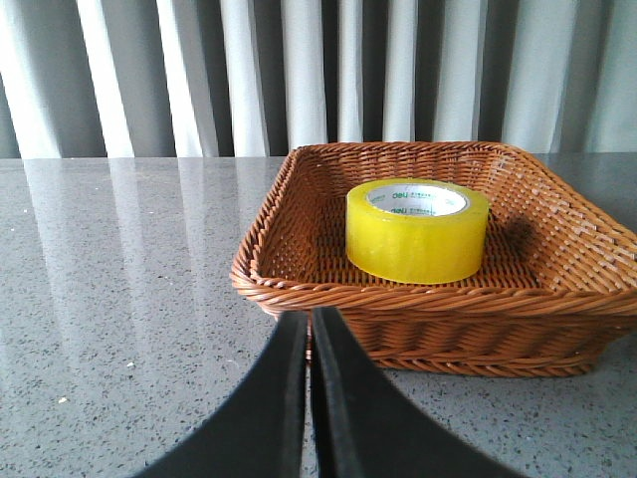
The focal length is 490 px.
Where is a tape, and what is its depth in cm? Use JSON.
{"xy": [416, 231], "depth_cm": 34.6}
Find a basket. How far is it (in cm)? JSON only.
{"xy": [551, 294], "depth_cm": 24.0}
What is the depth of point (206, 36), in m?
0.738
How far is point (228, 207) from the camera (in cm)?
56.3
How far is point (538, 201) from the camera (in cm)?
41.5
